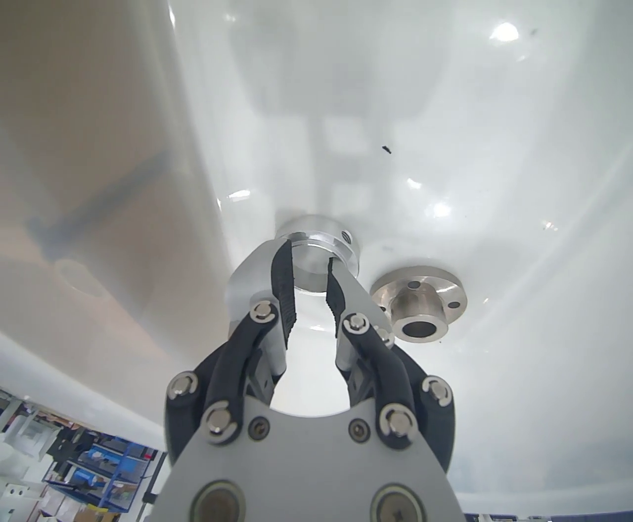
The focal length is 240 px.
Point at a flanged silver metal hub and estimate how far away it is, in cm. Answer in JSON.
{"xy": [420, 307], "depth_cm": 12.7}
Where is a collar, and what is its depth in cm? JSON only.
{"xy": [319, 232], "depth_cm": 11.8}
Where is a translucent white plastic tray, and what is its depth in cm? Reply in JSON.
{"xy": [495, 149], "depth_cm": 8.7}
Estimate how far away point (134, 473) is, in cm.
355.8
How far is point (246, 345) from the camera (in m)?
0.077
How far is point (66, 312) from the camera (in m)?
0.065
